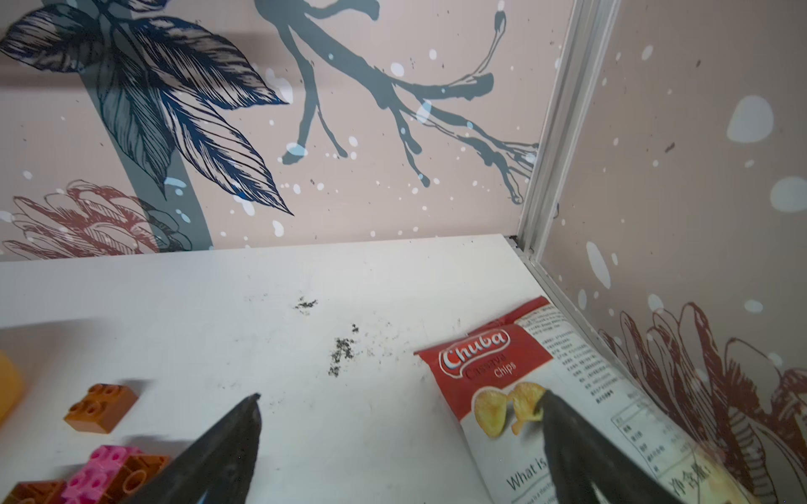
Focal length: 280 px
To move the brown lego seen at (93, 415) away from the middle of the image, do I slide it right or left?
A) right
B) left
B
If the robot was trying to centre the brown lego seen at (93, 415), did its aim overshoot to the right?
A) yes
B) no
A
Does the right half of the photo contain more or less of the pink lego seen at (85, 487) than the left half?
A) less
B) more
A
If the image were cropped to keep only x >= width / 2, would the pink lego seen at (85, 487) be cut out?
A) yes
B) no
A
